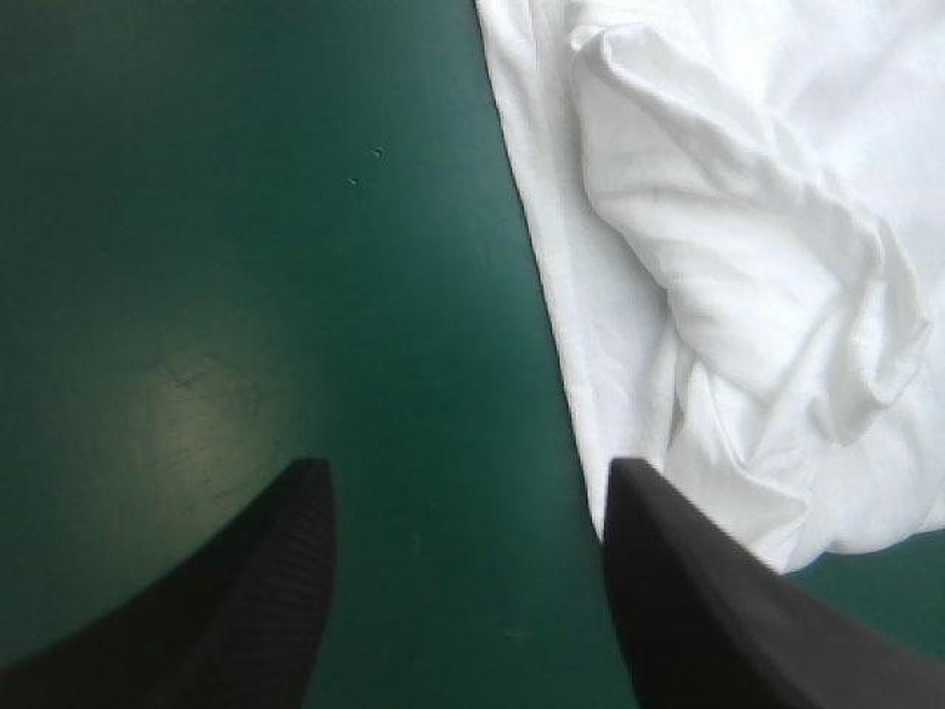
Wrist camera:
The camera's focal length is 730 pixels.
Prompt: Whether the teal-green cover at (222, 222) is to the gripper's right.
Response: no

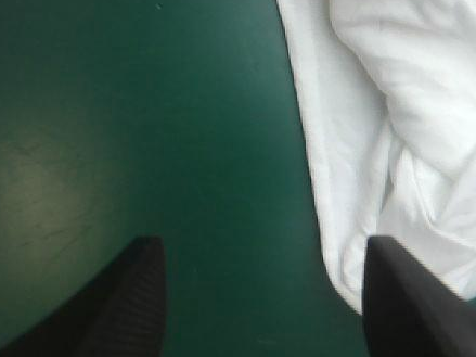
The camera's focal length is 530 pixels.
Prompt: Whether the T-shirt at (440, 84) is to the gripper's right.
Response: yes

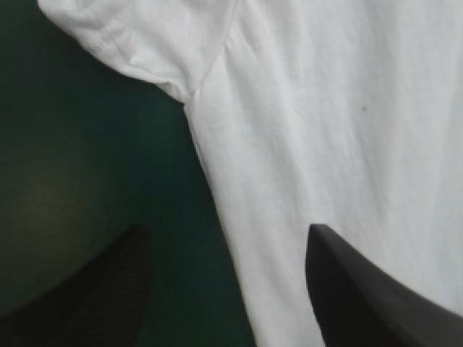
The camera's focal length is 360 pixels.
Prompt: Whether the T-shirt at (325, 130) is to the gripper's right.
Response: yes

